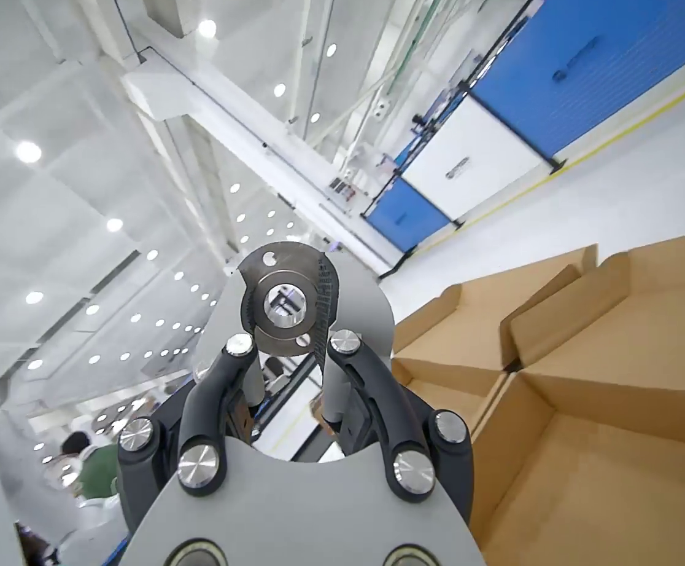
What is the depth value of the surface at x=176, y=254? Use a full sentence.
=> The distance between the lens and the surface at x=176, y=254 is 462 centimetres.
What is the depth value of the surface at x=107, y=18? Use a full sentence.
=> The distance between the lens and the surface at x=107, y=18 is 183 centimetres.
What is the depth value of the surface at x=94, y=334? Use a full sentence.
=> The distance between the lens and the surface at x=94, y=334 is 417 centimetres.
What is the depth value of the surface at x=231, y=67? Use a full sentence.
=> The distance between the lens and the surface at x=231, y=67 is 316 centimetres.
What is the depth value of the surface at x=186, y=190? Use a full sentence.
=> The distance between the lens and the surface at x=186, y=190 is 361 centimetres.
